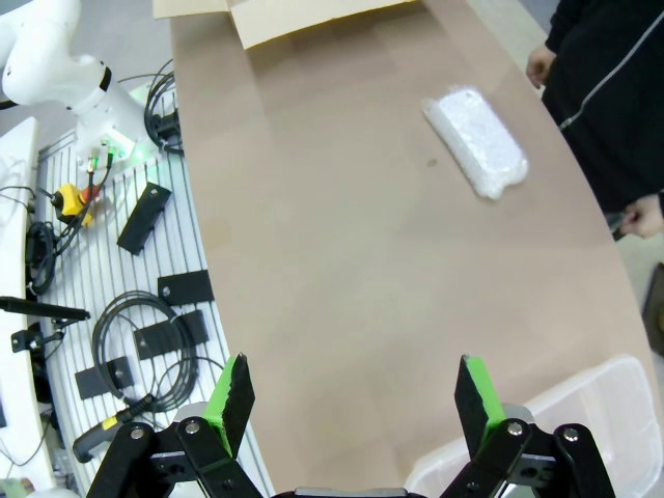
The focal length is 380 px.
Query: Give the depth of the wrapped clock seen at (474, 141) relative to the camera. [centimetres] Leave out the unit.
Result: 47.1
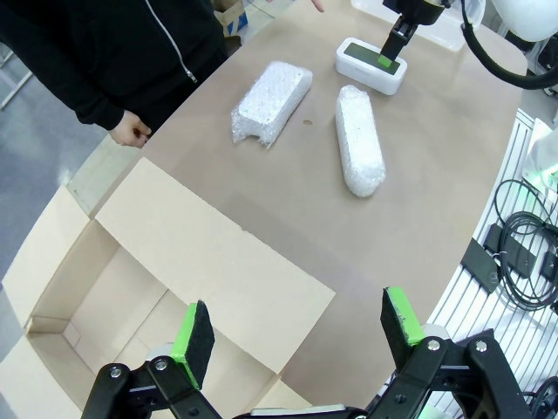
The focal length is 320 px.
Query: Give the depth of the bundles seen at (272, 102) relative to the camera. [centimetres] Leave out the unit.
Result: 51.7
